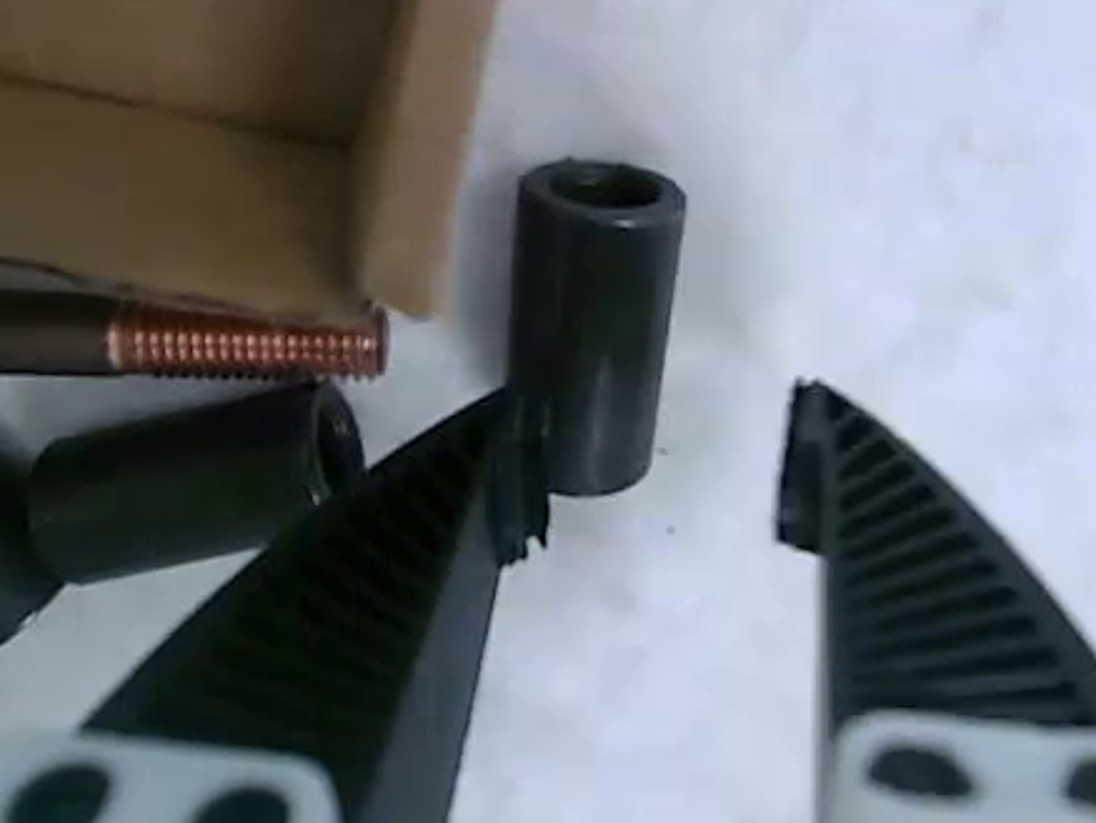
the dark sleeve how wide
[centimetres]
1.7

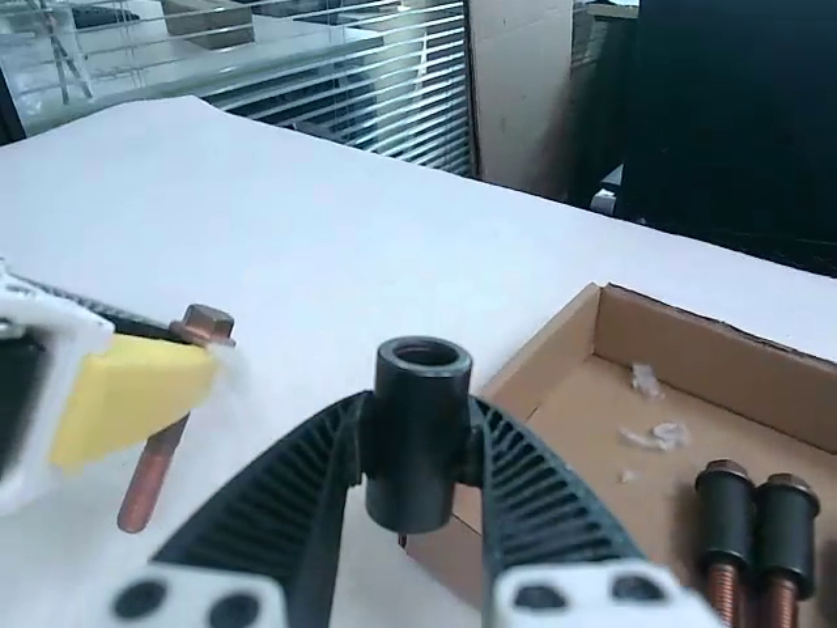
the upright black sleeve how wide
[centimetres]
2.0

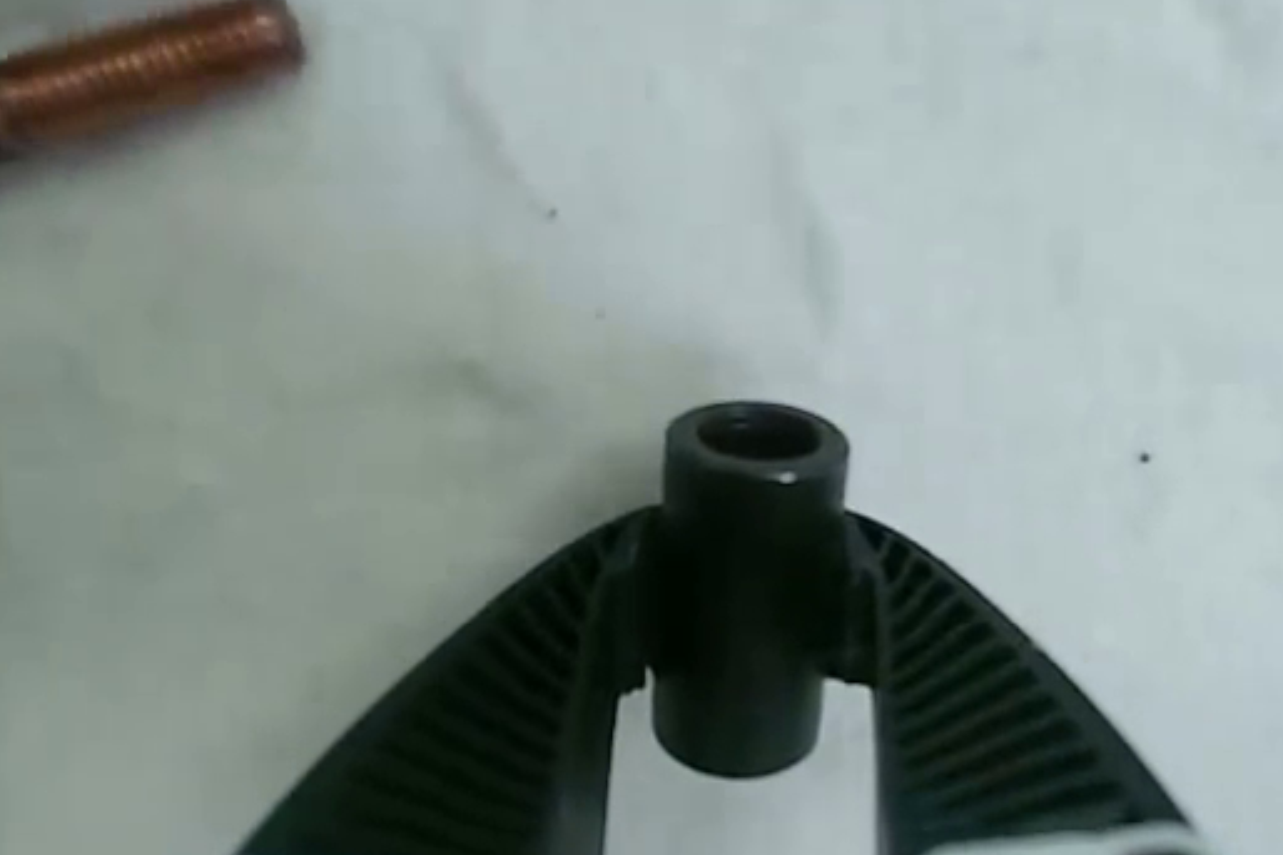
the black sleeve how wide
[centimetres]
2.3

